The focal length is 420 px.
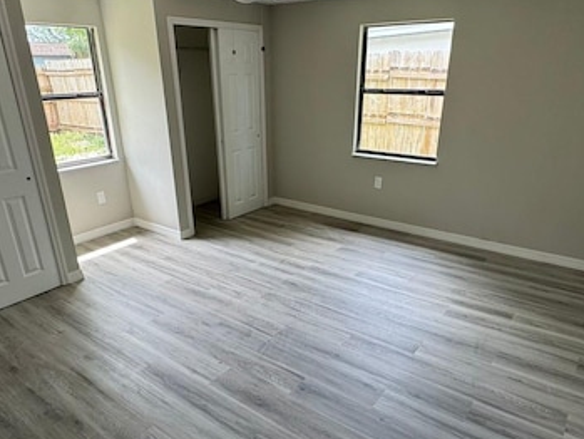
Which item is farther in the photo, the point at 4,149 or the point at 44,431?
the point at 4,149

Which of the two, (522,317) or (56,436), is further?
(522,317)

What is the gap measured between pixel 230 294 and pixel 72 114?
2.43 meters

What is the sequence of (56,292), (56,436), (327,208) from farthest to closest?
(327,208) → (56,292) → (56,436)

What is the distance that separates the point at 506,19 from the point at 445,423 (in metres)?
3.20

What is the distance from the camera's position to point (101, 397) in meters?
2.22

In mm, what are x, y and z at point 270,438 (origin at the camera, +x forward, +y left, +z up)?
(1967, 104, -1056)

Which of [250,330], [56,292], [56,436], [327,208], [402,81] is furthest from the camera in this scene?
[327,208]

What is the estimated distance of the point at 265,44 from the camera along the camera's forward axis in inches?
193

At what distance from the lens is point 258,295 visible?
129 inches

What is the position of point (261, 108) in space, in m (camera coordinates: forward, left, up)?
(5.07, 0.35, 1.27)

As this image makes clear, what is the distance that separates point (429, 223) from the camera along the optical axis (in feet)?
14.6

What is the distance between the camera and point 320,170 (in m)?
5.04

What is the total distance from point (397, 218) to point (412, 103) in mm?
1191

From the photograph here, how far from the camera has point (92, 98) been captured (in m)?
4.29

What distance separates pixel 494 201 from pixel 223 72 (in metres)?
2.97

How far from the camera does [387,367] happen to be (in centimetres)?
246

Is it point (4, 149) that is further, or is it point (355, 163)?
point (355, 163)

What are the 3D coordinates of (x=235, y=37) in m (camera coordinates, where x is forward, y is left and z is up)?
(4.55, 0.59, 1.86)

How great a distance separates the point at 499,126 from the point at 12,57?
12.5ft

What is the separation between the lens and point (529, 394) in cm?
223

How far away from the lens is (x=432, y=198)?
14.3ft

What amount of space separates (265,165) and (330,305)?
2.60 m
